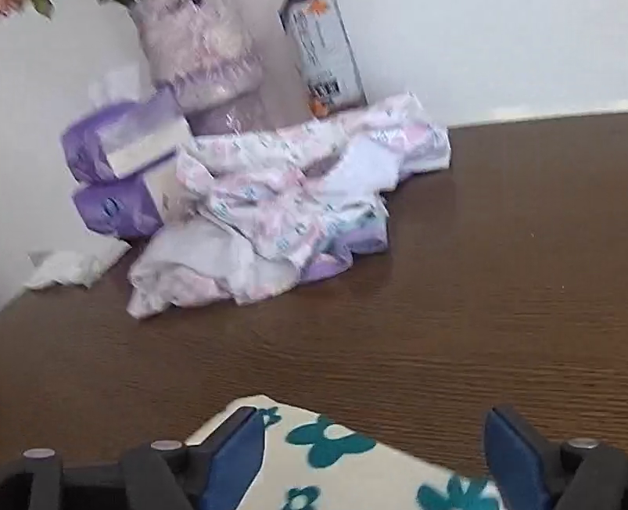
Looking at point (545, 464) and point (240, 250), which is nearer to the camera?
point (545, 464)

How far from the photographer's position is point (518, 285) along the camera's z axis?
0.32 metres

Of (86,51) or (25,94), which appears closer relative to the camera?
(86,51)

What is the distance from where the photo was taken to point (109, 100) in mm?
597

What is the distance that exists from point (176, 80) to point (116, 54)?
0.29m

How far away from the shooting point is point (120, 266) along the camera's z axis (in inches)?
22.56

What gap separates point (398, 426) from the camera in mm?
257

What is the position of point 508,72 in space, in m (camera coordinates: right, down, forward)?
(0.196, -0.190, 0.558)

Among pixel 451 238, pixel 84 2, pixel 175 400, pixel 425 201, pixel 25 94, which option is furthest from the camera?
pixel 25 94

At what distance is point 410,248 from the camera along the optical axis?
402 mm

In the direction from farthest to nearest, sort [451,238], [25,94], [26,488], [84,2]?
[25,94] → [84,2] → [451,238] → [26,488]

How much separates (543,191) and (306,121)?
0.34 m

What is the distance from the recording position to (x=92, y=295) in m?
0.54

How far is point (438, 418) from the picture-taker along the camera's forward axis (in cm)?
25.3

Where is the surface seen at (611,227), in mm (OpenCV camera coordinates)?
(188, -19, 337)

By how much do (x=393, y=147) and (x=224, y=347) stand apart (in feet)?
0.68

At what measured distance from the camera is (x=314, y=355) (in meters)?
0.33

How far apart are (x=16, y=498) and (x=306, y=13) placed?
0.57 metres

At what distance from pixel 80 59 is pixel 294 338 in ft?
2.52

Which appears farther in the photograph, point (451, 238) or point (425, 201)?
point (425, 201)

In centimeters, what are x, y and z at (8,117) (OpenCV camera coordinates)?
(-66.9, -30.0, 113.0)

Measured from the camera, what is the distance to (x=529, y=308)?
11.76 inches

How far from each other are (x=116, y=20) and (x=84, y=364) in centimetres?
59.2
